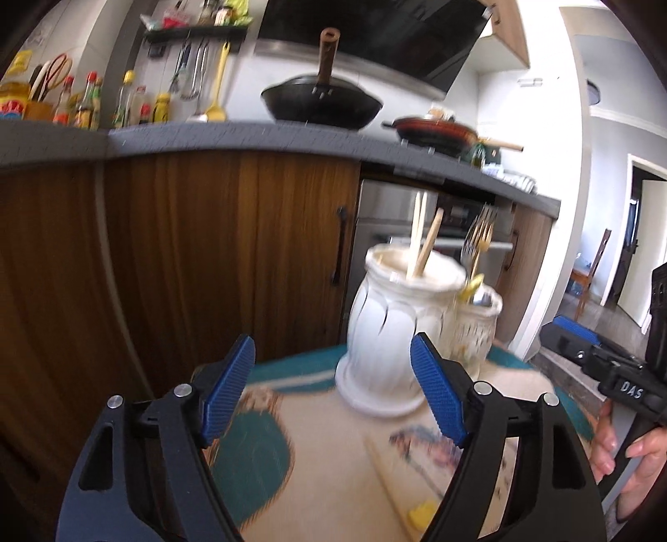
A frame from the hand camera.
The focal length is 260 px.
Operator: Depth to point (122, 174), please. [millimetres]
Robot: Roughly 289 mm
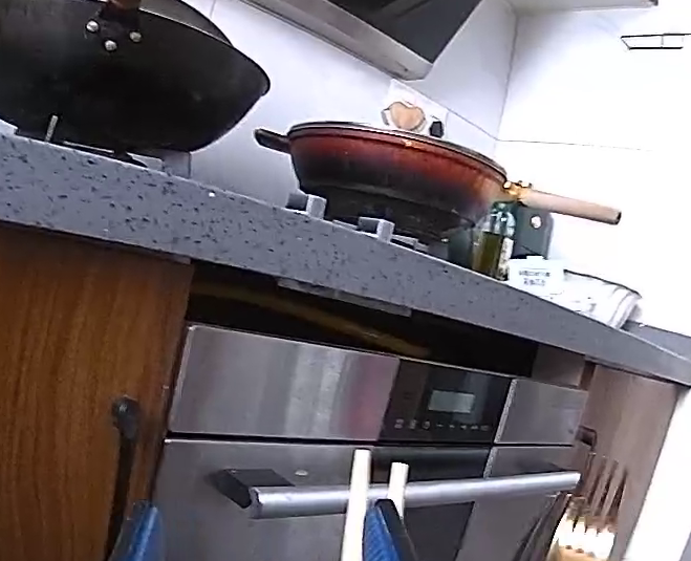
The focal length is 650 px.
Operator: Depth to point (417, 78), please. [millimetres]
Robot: Roughly 1232 mm
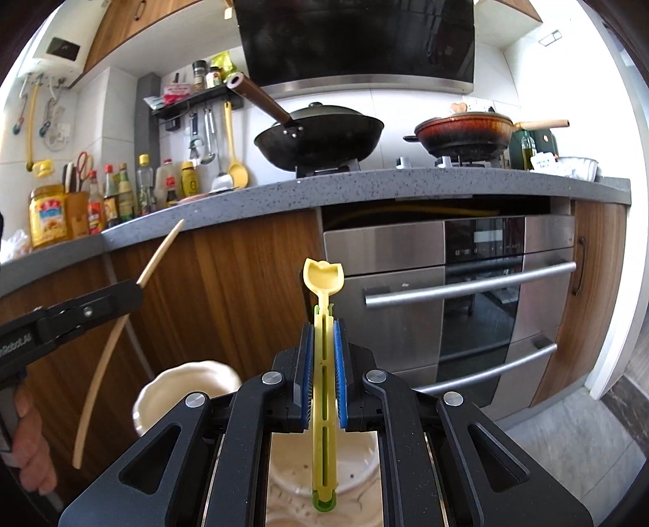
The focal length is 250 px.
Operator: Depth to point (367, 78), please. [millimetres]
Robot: Roughly 721 mm
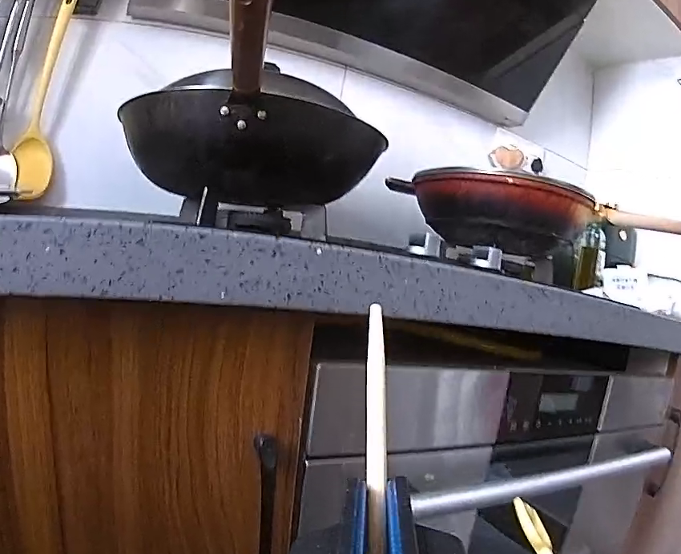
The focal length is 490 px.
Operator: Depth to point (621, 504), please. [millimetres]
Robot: Roughly 591 mm
